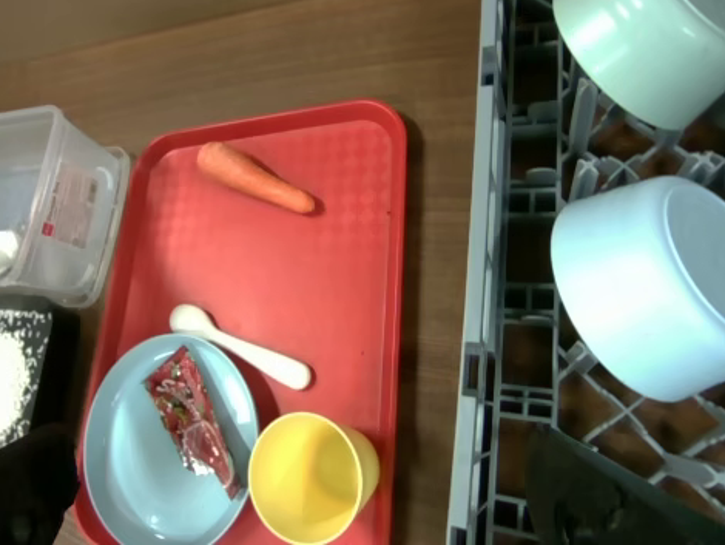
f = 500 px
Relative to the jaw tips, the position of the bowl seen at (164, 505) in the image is lower.
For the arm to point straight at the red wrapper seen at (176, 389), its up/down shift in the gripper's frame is 214 millimetres down.
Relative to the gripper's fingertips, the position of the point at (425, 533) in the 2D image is lower.
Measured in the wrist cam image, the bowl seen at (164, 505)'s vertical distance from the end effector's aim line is 296 millimetres down.
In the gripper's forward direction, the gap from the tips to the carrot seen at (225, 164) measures 389 millimetres.
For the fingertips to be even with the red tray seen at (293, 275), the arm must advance 326 millimetres.
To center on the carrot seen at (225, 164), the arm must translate left.
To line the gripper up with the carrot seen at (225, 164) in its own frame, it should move 69 millimetres left and 36 millimetres down.
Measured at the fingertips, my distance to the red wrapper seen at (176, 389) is 375 millimetres.
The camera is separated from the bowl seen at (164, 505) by 430 millimetres.
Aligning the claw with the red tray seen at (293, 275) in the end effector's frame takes 5 millimetres left and 120 millimetres down.
